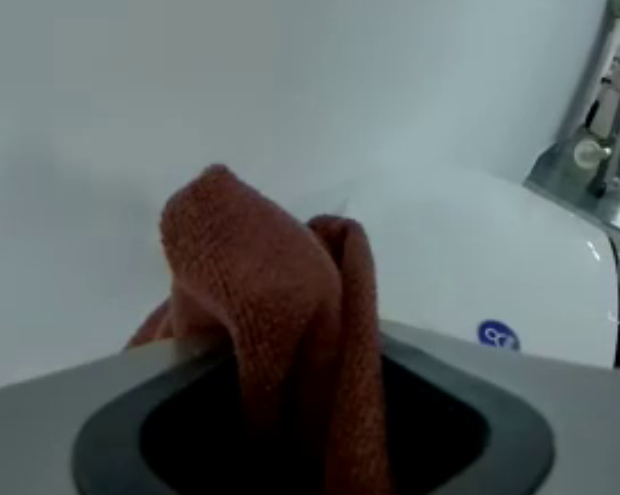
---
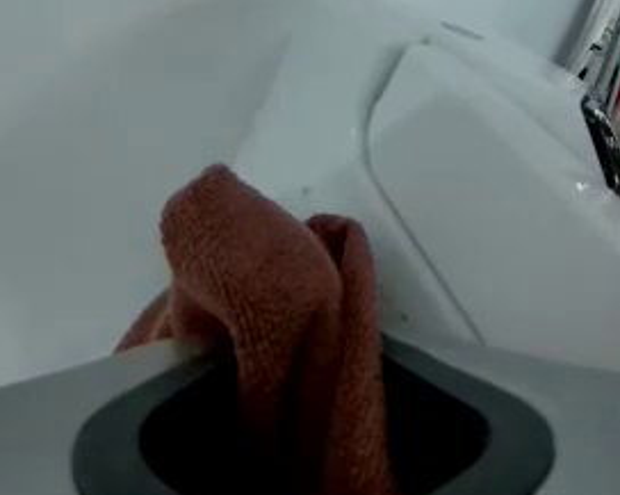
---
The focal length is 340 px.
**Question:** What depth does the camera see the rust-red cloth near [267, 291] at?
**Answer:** Depth: 3.5 in.

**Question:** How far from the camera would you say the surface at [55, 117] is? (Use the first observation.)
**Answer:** Close to 4.4 in.

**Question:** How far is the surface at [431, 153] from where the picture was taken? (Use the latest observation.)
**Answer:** That's 4.0 in.

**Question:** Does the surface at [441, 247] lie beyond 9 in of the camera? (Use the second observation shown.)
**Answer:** no

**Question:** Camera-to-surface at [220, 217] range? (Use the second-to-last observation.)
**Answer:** About 3.7 in.

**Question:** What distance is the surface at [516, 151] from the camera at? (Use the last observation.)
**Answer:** Around 3.4 in.

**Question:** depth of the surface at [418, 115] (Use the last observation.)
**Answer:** Depth: 4.0 in.

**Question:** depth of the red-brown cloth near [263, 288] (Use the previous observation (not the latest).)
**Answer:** 3.6 in or so.

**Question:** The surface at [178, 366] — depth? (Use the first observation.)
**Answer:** Close to 3.3 in.

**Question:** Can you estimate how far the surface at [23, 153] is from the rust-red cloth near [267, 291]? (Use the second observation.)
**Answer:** It comes to 7.4 in.

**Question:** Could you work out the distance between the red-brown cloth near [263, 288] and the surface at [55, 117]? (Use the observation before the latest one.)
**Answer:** It comes to 4.3 in.

